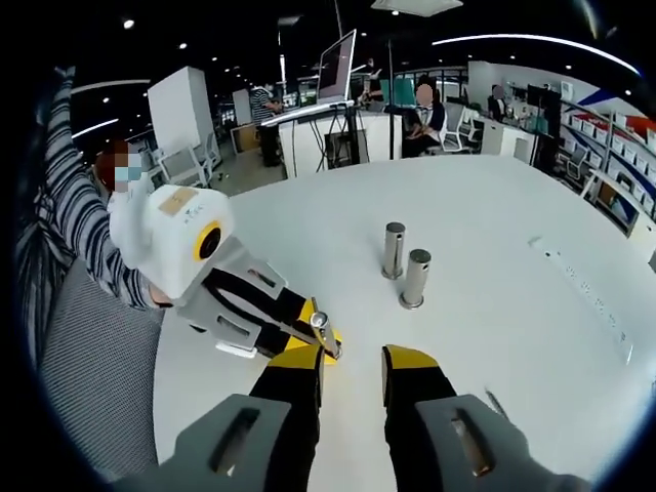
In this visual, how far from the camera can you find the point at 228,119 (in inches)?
141.39

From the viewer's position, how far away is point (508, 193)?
400 millimetres

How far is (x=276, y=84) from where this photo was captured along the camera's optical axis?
339.8cm

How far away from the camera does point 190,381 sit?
153mm

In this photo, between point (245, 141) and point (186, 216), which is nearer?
point (186, 216)

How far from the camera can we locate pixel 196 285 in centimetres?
12.9

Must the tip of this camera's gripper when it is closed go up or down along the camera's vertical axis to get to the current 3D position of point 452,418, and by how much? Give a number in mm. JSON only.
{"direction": "up", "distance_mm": 19}

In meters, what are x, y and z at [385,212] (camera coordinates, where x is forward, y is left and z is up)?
(0.358, -0.075, 0.065)

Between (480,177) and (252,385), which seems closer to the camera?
(252,385)

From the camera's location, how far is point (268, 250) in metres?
0.310

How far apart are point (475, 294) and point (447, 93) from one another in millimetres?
5570

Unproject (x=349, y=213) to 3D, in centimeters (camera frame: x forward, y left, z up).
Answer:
(36.5, -1.3, 6.3)

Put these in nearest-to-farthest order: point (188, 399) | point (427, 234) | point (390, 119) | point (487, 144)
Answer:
point (188, 399)
point (427, 234)
point (390, 119)
point (487, 144)

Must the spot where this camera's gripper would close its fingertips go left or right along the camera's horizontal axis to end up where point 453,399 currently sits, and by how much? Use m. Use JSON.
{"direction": "right", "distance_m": 0.029}

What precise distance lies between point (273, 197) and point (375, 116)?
1707 millimetres

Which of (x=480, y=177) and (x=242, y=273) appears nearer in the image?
(x=242, y=273)

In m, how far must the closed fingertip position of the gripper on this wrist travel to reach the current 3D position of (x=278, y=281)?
0.085

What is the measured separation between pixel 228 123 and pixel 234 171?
1.516 meters

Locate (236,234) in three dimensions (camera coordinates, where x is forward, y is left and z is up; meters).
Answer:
(0.355, 0.189, 0.030)

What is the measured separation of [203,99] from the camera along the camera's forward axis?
8.828ft

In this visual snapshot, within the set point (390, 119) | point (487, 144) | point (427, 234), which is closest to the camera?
point (427, 234)

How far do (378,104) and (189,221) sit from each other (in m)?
2.761

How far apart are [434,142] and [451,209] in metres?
2.122

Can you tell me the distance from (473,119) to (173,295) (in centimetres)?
387.4

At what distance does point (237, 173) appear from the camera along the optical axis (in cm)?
318.1

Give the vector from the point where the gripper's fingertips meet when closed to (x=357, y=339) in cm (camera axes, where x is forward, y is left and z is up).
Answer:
(6.6, -1.1, -2.2)

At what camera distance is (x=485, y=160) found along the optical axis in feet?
1.954
